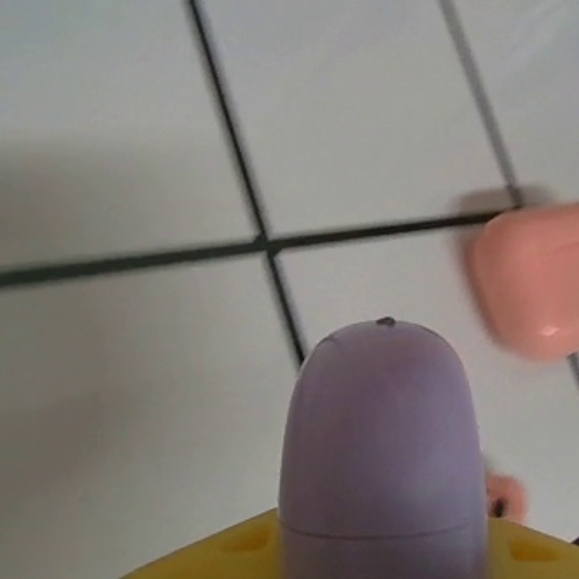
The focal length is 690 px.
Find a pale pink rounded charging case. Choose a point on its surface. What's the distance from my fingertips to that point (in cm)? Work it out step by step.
Where the fingertips would meet: at (393, 551), depth ≈ 9.4 cm
Pale pink rounded charging case: at (548, 268), depth ≈ 19.4 cm
Ahead = object depth − fingertip depth = 19.4 − 9.4 = 10.0 cm
Right of the fingertips ≈ 4.5 cm
Down from the fingertips ≈ -4.3 cm
Total distance = √(ahead² + right² + down²) = √(10.0² + 4.5² + (-4.3)²) = 11.8 cm
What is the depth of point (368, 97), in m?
0.199
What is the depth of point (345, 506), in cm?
6.6
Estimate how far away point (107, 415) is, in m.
0.129
